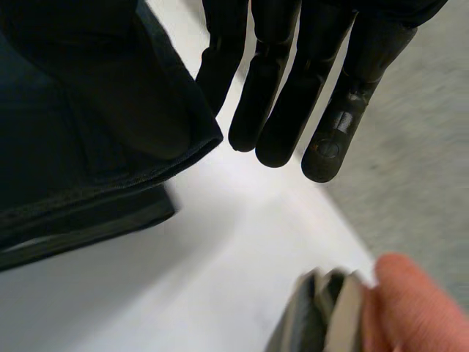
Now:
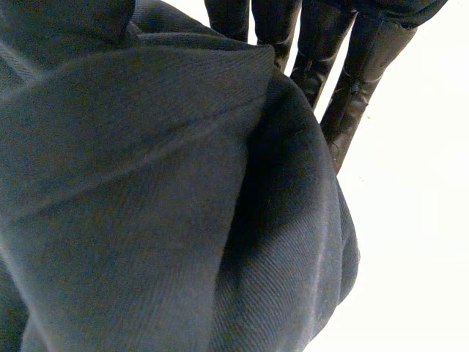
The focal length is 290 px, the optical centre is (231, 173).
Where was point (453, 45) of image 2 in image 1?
out of view
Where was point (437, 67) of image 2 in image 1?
out of view
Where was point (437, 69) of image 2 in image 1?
out of view
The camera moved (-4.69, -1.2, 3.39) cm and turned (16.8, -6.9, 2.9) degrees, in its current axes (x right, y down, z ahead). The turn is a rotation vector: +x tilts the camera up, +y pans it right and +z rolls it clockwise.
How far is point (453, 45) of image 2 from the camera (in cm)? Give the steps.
Same point in image 1: out of view, so can't triangulate
Depth ≈ 46.5 cm
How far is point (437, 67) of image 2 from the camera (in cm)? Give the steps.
Same point in image 1: out of view, so can't triangulate
Depth ≈ 47.6 cm
